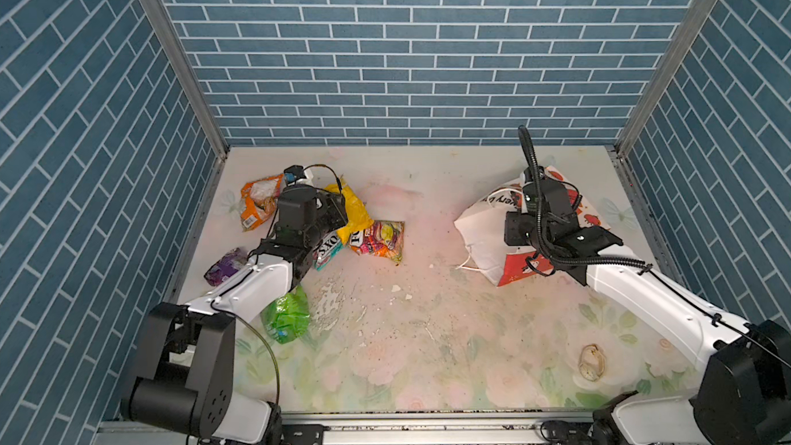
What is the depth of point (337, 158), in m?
1.239
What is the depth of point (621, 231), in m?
1.079
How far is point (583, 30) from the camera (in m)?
0.998
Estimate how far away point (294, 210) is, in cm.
68.4
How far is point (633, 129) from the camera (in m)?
1.217
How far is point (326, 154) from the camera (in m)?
1.248
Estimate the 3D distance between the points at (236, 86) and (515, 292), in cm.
88.5
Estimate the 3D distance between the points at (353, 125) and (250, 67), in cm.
31.5
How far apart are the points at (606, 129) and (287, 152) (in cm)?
94.7
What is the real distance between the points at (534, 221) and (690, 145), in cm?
59.8
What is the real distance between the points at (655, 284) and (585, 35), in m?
0.697
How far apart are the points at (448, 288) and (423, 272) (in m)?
0.069
